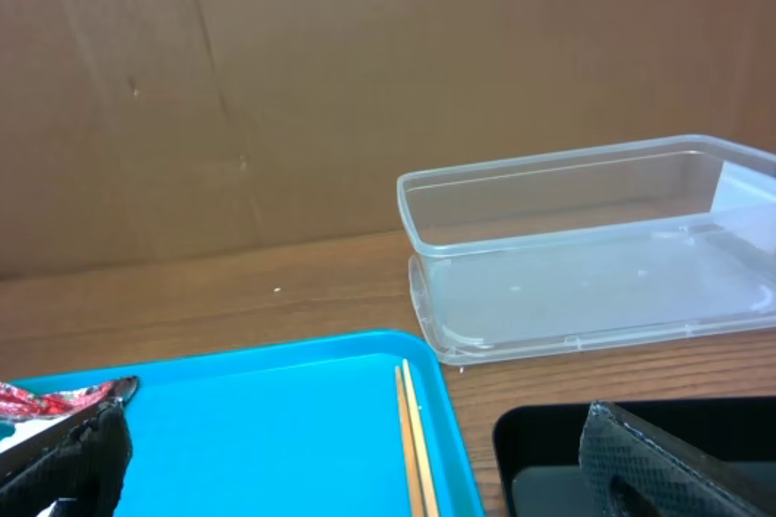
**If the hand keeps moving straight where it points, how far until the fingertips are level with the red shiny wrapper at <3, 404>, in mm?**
Approx. 210 millimeters.

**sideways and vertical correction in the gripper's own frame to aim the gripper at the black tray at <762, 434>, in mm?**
Right 222 millimeters; down 126 millimeters.

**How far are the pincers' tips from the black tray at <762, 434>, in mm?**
Approx. 283 millimeters.

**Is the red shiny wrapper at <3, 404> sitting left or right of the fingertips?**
Left.

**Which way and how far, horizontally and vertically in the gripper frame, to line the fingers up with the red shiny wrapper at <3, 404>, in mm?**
Left 274 millimeters; down 190 millimeters.

